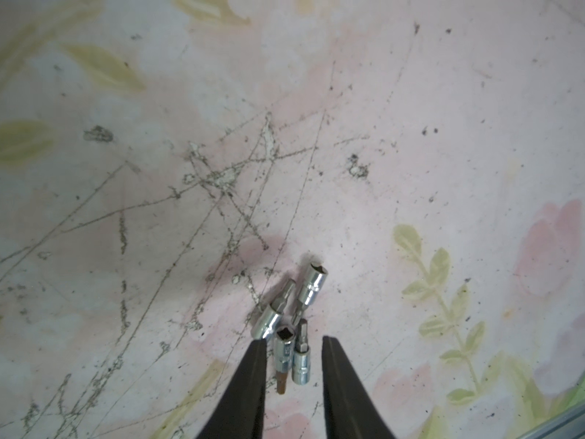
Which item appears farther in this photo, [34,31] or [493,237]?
[493,237]

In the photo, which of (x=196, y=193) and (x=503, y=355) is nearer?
(x=196, y=193)

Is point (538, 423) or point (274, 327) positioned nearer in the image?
point (274, 327)

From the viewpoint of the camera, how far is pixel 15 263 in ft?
0.337

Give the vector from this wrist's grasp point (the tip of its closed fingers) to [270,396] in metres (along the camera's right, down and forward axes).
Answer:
(-0.014, 0.050, 0.053)

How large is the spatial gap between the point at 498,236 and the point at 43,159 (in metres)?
0.231

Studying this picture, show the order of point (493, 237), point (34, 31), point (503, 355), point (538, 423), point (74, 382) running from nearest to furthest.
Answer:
1. point (34, 31)
2. point (74, 382)
3. point (493, 237)
4. point (503, 355)
5. point (538, 423)

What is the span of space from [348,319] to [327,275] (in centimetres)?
3.8

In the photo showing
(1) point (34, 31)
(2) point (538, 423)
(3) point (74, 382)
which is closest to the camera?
(1) point (34, 31)

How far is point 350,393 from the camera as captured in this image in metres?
0.068

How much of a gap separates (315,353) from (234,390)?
0.289 feet

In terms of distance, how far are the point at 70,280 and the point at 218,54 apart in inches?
4.33

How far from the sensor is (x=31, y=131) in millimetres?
92

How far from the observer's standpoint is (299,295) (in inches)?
4.97

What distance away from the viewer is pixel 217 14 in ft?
0.304

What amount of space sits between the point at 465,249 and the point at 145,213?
0.174 meters

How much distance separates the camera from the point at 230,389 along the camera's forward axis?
0.232ft

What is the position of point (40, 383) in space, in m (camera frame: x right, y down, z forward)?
(-0.119, 0.073, 0.119)

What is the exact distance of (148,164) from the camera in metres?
0.102

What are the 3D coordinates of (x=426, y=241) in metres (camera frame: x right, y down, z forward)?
(0.077, 0.011, 0.141)

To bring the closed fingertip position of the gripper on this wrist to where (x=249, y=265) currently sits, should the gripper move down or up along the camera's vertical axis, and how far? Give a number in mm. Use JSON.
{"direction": "up", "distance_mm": 27}

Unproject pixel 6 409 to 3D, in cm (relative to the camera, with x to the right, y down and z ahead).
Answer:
(-13.5, 8.4, 11.9)

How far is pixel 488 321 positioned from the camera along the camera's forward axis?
16.9 cm

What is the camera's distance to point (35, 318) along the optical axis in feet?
0.361

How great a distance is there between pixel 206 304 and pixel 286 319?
43 mm

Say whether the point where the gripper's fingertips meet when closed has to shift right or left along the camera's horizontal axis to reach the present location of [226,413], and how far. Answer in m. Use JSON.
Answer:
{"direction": "left", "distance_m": 0.017}

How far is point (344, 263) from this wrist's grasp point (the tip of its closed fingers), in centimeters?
5.4
